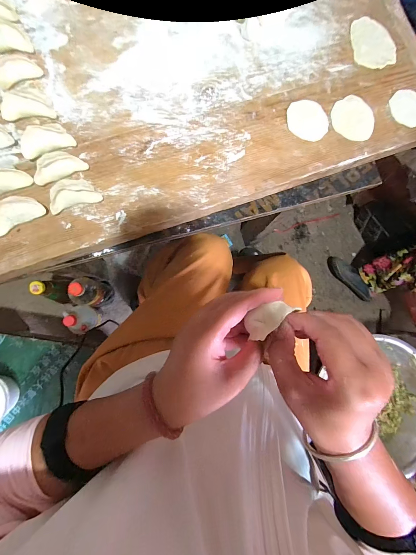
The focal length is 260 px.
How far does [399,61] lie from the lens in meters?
0.463

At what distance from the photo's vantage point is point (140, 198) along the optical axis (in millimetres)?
374

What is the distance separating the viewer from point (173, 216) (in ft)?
1.240

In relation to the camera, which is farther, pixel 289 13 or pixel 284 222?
pixel 284 222

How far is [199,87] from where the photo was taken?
0.411m

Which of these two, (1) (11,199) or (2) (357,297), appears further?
(2) (357,297)

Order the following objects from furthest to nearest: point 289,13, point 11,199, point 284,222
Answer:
point 284,222 → point 289,13 → point 11,199

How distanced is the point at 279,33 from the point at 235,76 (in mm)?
122

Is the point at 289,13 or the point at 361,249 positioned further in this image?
the point at 361,249

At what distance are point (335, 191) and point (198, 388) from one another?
41.0 cm

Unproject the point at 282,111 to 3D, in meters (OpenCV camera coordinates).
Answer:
(0.121, -0.268, 0.424)

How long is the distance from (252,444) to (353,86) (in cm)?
56.4

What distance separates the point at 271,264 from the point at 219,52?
1.189 ft

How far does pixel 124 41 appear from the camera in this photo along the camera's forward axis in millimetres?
405

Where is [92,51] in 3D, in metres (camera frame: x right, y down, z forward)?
(-0.175, -0.341, 0.395)

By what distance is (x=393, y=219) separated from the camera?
91.7 cm

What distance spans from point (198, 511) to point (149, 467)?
0.056 metres

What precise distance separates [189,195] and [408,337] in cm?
107.7

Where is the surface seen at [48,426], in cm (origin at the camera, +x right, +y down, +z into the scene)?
(-14.4, 13.5, 23.8)

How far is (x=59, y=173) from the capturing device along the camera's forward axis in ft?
1.159

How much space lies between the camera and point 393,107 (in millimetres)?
451

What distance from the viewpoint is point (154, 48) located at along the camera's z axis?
0.410 m

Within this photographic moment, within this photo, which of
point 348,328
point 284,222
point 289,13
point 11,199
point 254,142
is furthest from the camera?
point 284,222
